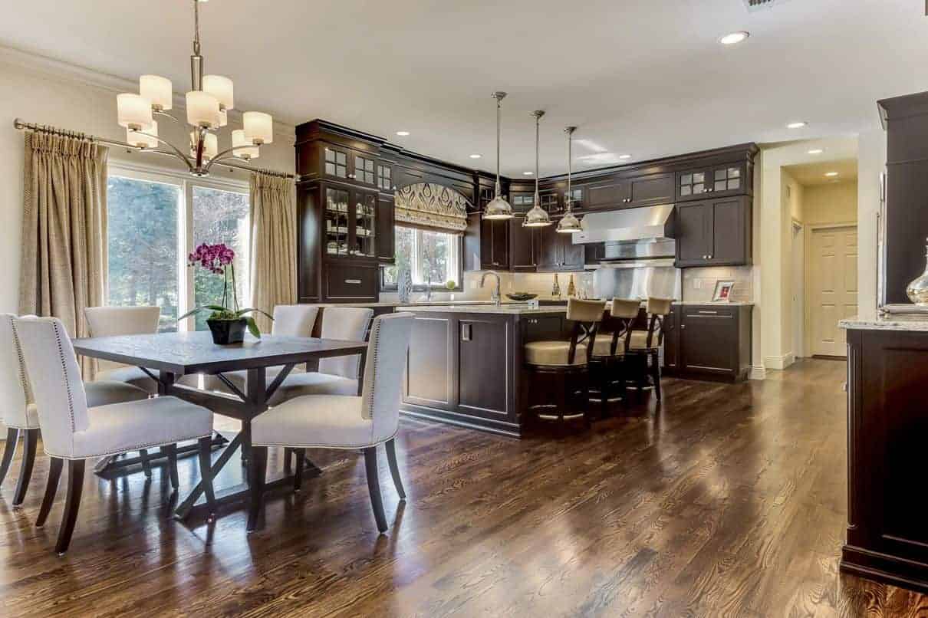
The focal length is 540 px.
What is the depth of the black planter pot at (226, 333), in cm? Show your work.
Endpoints: (206, 322), (247, 322)
True span ≈ 21.2 cm
Span in the image = 247 − 206 = 41 px
Distance from the camera = focal length × true span / span in the image = 540 × 21.2 / 41 = 279.2 cm
